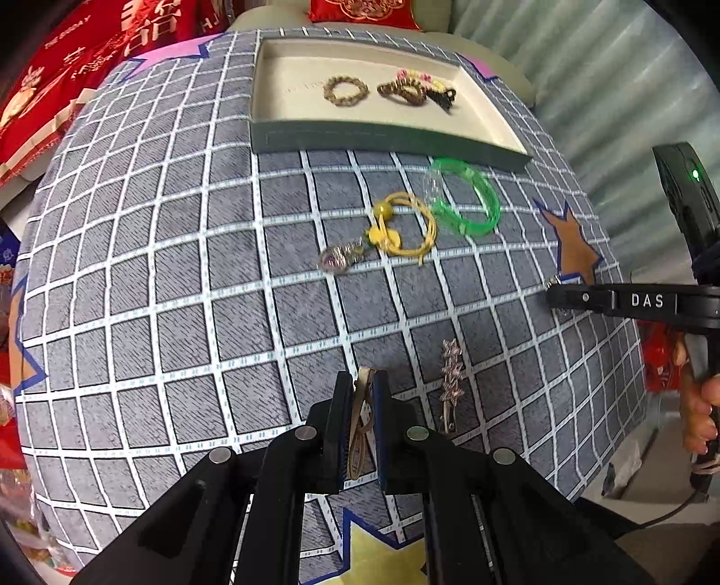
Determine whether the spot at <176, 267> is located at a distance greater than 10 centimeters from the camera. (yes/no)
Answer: Yes
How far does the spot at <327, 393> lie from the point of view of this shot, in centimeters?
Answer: Approximately 15.3 centimeters
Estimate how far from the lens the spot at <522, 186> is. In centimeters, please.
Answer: Approximately 26.1 centimeters
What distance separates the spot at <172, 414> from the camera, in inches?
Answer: Approximately 4.9 inches
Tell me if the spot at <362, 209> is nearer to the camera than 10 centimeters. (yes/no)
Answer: No
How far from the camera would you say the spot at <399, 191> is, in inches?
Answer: Approximately 8.0 inches
